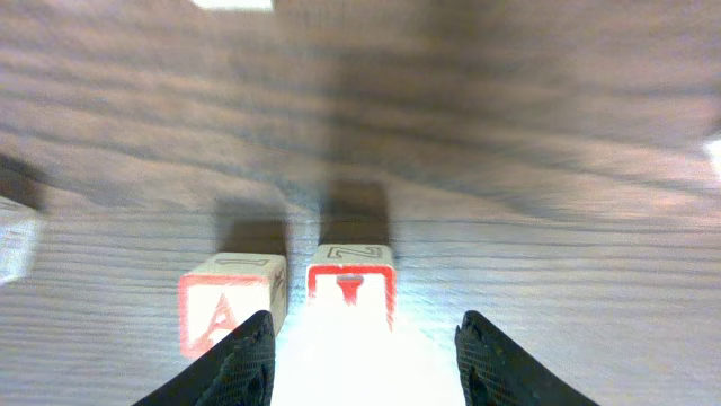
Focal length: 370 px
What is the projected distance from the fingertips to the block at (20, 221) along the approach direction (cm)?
5.2cm.
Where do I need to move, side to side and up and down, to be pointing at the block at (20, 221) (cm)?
Left 13.2cm, up 0.4cm.
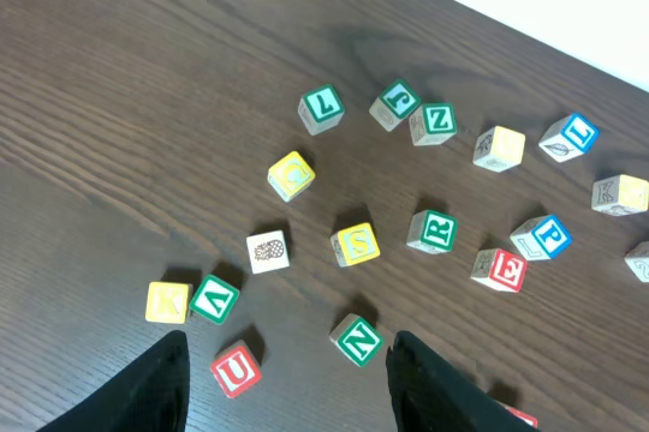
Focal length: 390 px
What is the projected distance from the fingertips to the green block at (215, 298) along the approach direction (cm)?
17.8cm.
